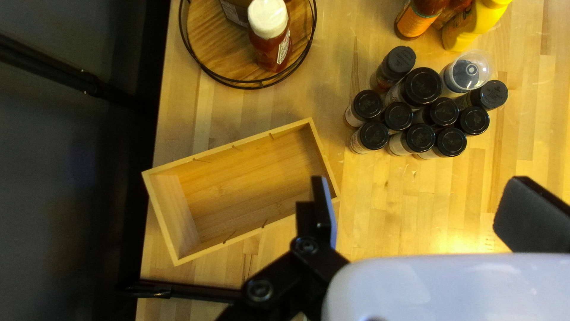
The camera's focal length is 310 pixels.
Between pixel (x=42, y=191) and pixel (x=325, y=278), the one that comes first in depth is pixel (x=325, y=278).
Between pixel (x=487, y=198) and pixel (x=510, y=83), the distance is 21.4 centimetres.
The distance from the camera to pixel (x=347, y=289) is 7.4 centimetres.
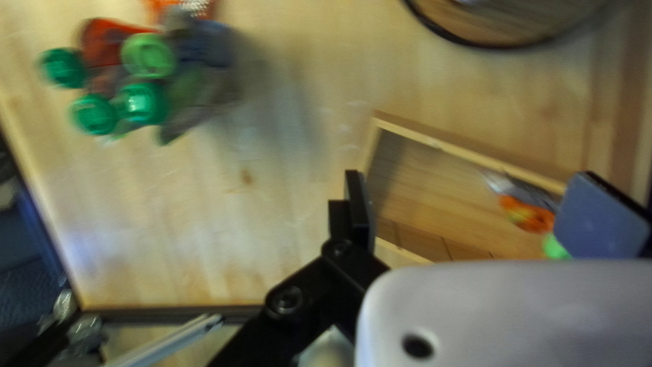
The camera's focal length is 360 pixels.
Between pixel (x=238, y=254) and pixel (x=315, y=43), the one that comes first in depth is pixel (x=315, y=43).
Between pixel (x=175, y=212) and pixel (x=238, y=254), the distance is 10.2 centimetres.
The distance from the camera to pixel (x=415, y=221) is 43.4 centimetres.
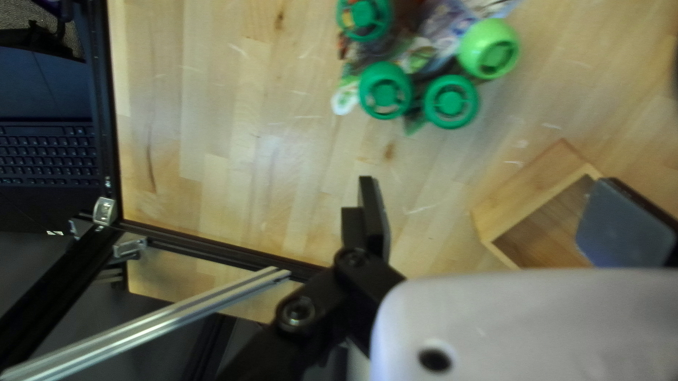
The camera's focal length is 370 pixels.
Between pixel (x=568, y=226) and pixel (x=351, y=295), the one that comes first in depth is pixel (x=351, y=295).
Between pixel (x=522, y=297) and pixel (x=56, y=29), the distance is 76.9 centimetres.
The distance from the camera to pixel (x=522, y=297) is 8.3 centimetres.
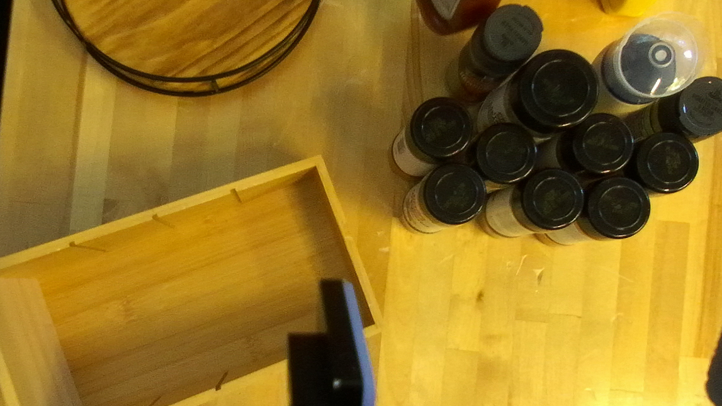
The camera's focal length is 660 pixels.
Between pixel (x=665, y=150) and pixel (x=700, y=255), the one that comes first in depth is pixel (x=665, y=150).
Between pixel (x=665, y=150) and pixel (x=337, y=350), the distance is 44.7 centimetres.
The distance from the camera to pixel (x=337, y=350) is 11.8 centimetres.
